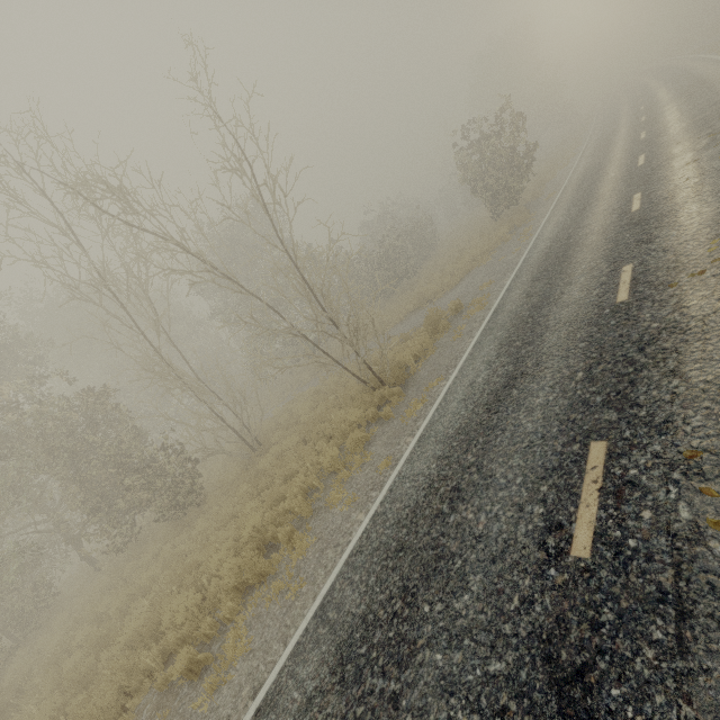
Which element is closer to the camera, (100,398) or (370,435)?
(370,435)

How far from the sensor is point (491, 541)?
4.19 m

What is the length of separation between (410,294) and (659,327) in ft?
57.2

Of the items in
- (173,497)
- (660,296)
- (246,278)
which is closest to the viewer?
(660,296)

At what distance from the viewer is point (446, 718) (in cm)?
306

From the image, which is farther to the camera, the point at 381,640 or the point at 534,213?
the point at 534,213

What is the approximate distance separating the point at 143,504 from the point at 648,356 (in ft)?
53.8

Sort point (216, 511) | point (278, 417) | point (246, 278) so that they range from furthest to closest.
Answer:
point (246, 278), point (278, 417), point (216, 511)

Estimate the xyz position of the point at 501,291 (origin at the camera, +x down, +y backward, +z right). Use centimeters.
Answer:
(-228, -1205, 473)

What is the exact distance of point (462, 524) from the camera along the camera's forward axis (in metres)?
4.68

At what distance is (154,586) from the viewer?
10352 mm

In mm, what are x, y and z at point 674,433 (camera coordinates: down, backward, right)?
(780, -3809, 3327)

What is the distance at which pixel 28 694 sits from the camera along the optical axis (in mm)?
10664

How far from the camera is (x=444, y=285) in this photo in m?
18.6

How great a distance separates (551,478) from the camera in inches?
171

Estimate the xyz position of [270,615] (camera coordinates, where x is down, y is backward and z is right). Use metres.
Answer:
(4.37, -6.15, -1.53)

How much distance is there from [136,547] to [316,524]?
1186 centimetres

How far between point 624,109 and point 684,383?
34.3 metres

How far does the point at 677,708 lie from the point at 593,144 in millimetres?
30400

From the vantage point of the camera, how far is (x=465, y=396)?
7504 mm

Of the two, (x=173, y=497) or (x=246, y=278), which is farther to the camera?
(x=246, y=278)

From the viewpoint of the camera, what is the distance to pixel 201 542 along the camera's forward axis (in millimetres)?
10805

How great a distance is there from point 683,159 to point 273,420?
17.9m
